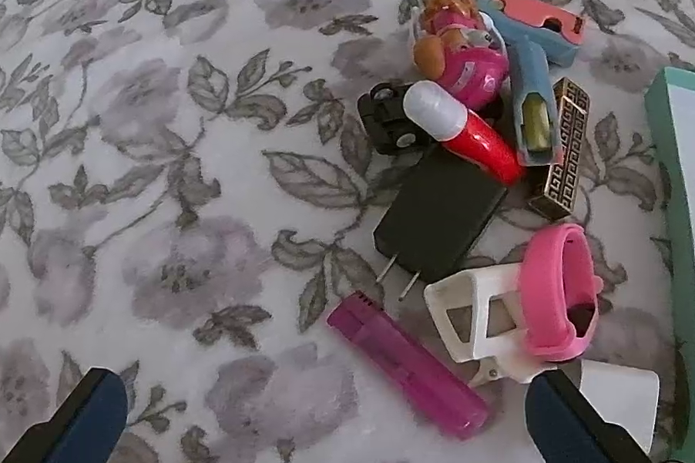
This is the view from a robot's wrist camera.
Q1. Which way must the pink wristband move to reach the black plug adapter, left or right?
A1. Left.

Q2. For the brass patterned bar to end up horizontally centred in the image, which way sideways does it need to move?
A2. Left.

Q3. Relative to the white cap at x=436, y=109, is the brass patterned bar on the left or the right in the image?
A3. Right.

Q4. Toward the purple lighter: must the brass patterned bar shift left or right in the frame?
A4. Left.

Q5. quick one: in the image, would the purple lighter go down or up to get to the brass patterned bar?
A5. Up.

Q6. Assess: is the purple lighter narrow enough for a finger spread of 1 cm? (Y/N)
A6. N.

